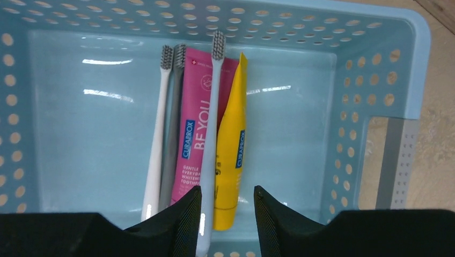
Question: Could you work out how far sideways the hand must move to line up with the grey brush near 172,134? Measure in cm. Leave out the unit. Count right as positive.
Answer: -4.8

Question: In this wrist-cam shot, is the white brush near 156,150 on the left or the right side of the fingers?
Answer: left

Question: lateral offset of the pink tube near 196,134 from the end effector's fingertips. Measure in cm. Leave out the unit. Positive means right.
Answer: -2.6

Question: After a 9 cm push forward along its pointing axis, is the end effector still shy of the basket near 322,16? (Y/N)
Answer: N

Question: Is the pale-blue brush near 211,123 leftward or rightward of the gripper?
Answer: left

